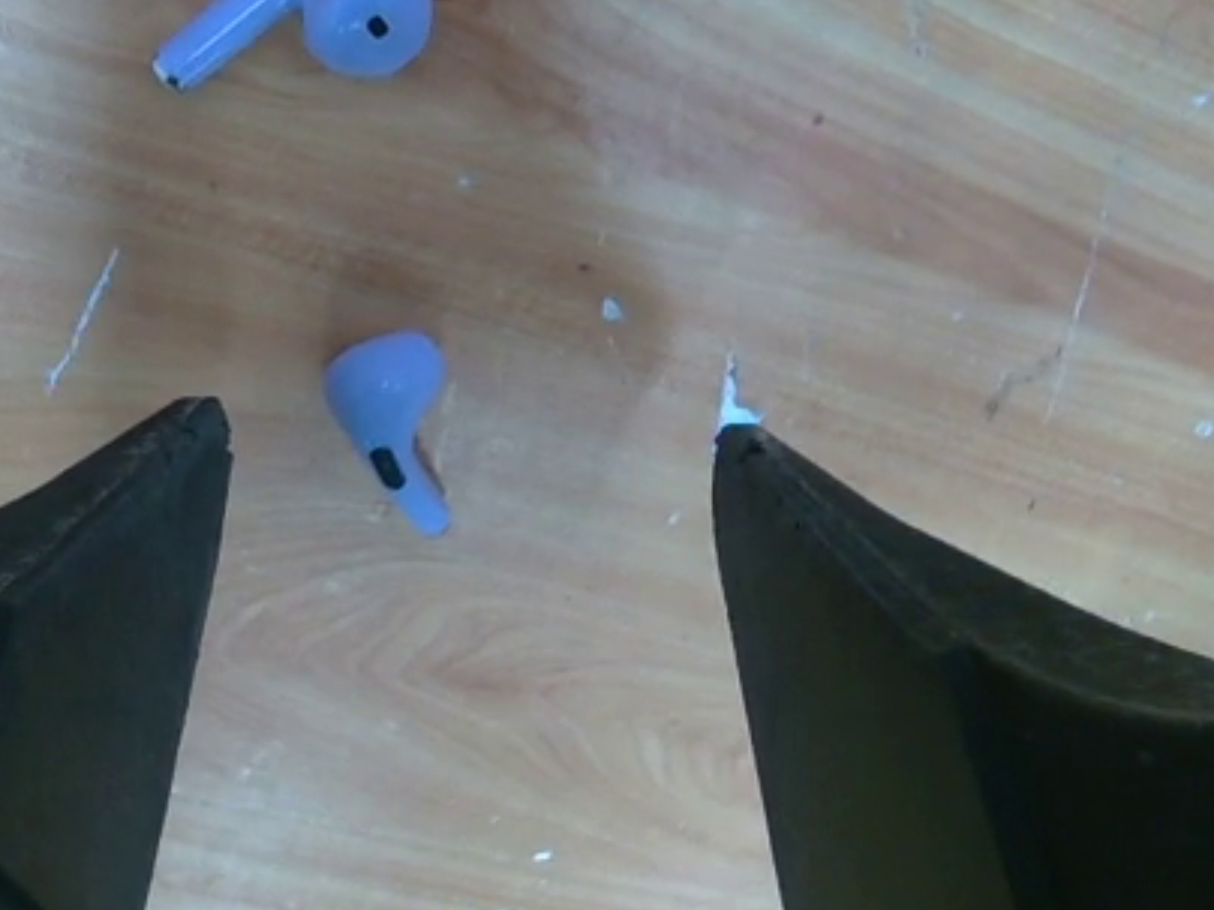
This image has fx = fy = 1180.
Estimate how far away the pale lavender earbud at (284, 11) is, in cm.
13.8
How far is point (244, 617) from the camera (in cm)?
17.4
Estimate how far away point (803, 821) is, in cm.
10.8
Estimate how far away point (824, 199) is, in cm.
16.3
